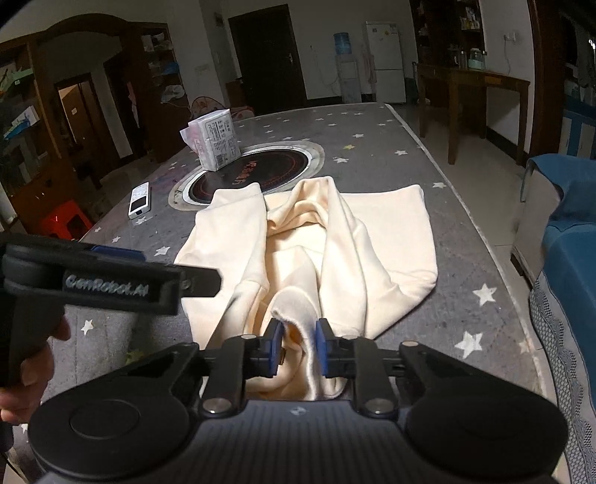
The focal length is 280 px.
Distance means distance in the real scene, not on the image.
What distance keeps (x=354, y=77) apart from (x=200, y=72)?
2427 millimetres

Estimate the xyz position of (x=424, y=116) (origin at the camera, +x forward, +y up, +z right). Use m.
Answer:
(2.356, 1.449, 1.295)

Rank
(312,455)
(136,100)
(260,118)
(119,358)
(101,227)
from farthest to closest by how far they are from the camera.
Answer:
(136,100) → (260,118) → (101,227) → (119,358) → (312,455)

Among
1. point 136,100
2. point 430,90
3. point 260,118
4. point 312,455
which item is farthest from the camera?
point 430,90

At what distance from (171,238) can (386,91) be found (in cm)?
442.9

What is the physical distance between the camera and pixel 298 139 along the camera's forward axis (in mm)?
618

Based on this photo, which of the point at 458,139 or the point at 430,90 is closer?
the point at 458,139

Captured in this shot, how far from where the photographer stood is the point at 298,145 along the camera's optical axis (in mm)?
581

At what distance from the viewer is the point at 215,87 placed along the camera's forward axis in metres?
3.44

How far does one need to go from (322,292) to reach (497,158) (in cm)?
260.2

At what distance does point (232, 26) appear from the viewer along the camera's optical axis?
11.108ft

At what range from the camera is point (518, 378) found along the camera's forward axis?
0.14 m

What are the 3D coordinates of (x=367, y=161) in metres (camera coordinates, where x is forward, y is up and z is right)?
(0.447, 0.167, 0.120)

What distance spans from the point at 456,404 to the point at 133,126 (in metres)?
5.08

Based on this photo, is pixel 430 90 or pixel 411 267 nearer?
pixel 411 267

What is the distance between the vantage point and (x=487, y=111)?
2070 millimetres

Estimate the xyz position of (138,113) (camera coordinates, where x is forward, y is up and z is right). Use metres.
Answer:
(3.059, 2.051, -2.266)

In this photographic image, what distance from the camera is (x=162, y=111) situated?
10.324 feet

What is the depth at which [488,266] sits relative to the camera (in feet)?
0.73

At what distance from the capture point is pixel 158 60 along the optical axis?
2.81 meters

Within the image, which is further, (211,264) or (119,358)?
(211,264)

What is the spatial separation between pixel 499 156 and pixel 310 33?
11.695ft

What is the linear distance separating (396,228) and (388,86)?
4.40 meters
